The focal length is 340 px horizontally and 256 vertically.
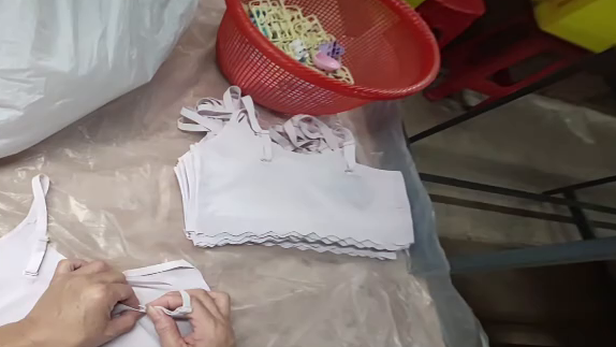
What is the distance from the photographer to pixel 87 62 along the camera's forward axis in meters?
0.279

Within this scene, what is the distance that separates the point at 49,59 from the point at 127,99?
0.562 feet

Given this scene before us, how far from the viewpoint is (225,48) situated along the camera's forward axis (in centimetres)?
56.1

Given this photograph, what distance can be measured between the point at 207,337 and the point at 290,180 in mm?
279

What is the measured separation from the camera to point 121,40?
0.308 m

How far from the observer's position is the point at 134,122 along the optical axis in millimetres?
416

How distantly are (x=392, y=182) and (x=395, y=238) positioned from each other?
9.8 cm

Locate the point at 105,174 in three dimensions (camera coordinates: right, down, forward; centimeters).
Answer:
(-19.6, -1.5, 35.9)

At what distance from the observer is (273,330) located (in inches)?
15.40

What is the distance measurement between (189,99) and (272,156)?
0.163 metres

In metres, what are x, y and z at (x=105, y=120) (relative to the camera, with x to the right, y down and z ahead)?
(-0.205, -0.097, 0.384)

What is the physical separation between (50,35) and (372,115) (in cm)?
55.3

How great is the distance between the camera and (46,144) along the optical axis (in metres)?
0.318

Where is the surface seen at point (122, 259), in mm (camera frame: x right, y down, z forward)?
(-156, 104, 311)

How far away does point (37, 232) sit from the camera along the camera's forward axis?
0.868 ft

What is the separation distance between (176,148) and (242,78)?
17.7cm

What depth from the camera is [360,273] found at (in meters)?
0.538

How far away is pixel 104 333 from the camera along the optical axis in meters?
0.221
